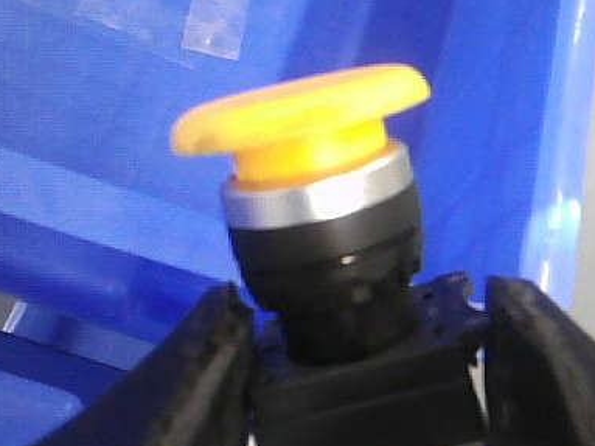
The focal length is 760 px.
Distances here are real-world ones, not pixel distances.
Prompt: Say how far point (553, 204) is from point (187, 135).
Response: 142 millimetres

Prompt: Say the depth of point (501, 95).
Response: 280 millimetres

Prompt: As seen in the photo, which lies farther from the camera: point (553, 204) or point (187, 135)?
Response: point (553, 204)

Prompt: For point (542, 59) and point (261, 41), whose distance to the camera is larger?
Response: point (261, 41)

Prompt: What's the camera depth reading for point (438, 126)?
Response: 375 millimetres

